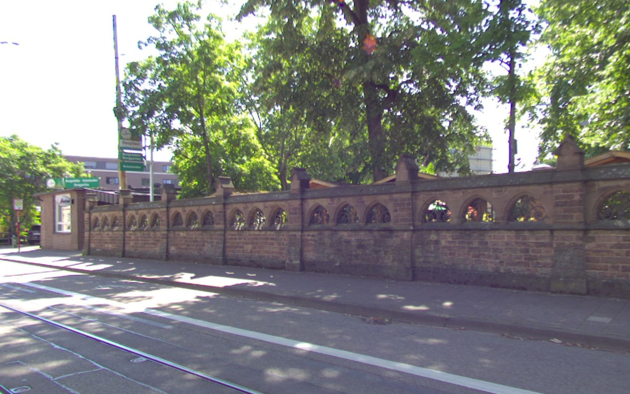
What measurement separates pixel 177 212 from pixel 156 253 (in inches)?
82.4

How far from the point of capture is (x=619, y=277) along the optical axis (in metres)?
7.65

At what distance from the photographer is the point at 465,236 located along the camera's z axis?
956cm

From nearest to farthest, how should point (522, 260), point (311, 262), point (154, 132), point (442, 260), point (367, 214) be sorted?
1. point (522, 260)
2. point (442, 260)
3. point (367, 214)
4. point (311, 262)
5. point (154, 132)

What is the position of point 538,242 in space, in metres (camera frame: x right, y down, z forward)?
(4.22, 0.83, 8.52)

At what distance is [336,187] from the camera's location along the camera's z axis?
1218cm

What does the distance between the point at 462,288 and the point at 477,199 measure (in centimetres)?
186

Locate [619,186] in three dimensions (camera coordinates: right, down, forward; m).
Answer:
(5.26, -0.17, 7.80)

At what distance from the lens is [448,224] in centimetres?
989

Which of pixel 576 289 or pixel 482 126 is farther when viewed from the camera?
pixel 482 126

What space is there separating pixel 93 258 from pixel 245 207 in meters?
10.7

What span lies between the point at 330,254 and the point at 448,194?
3589mm

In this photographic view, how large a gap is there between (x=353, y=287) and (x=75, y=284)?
802cm

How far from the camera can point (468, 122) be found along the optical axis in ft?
57.6

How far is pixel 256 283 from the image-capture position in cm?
1133

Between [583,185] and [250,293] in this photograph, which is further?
[250,293]

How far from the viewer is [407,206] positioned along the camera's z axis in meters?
10.4

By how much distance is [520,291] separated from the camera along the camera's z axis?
8.48 metres

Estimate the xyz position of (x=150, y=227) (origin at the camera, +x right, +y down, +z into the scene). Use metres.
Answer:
(-6.53, 1.21, 18.44)

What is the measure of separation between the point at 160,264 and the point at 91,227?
6708 millimetres

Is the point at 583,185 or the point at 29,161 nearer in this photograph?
the point at 583,185

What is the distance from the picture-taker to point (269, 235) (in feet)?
44.4

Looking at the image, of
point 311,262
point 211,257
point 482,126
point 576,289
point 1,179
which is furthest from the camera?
point 1,179
